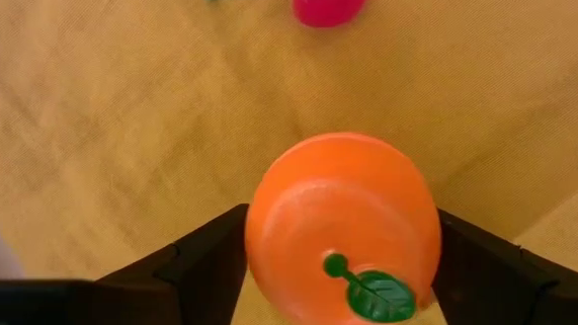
camera-to-spot at 117,196 distance (cm)	12
camera-to-spot at 522,75 distance (cm)	10
camera-to-spot at 441,295 distance (cm)	9
camera-to-spot at 140,63 distance (cm)	12
camera-to-spot at 477,11 distance (cm)	10
